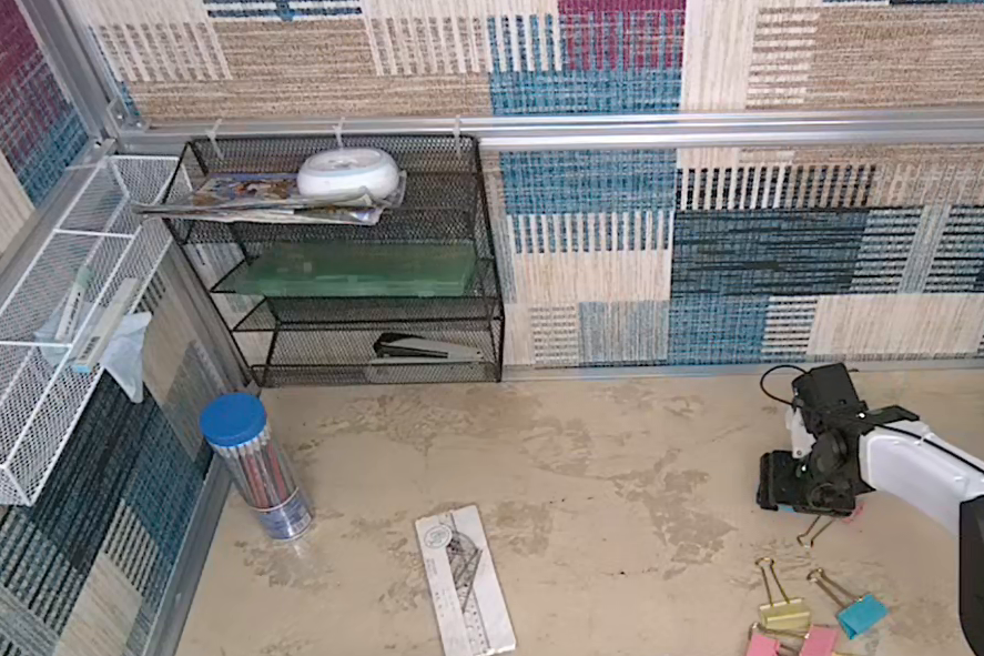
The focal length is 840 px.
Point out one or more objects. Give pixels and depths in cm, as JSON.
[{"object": "packaged ruler card", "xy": [475, 623], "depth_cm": 97.2}, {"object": "black wire shelf rack", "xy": [330, 258], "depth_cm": 102.4}, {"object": "blue-lid pencil tube", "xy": [237, 426], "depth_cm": 91.5}, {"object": "green tray on shelf", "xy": [423, 266], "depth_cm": 107.9}]
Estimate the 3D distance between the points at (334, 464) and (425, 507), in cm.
15.5
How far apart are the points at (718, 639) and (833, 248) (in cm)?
54.0
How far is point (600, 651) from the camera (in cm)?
95.6
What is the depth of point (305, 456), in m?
1.14
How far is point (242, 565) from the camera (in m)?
1.03
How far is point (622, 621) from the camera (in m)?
0.98
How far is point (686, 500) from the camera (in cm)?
109.0
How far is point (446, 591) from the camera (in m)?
1.00
